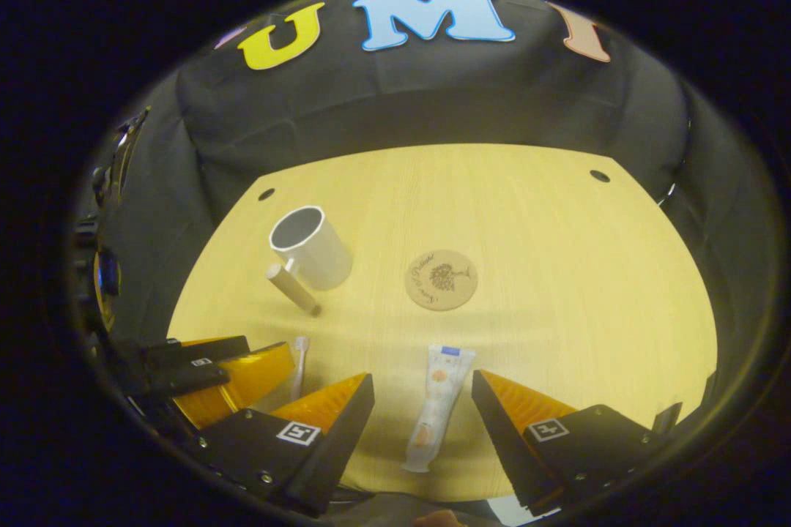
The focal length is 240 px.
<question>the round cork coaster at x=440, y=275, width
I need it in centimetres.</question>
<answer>Roughly 9.6 cm</answer>
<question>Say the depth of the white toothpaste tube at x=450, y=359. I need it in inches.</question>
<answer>Roughly 8.7 in</answer>
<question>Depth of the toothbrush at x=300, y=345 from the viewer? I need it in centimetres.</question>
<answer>Roughly 26.0 cm</answer>
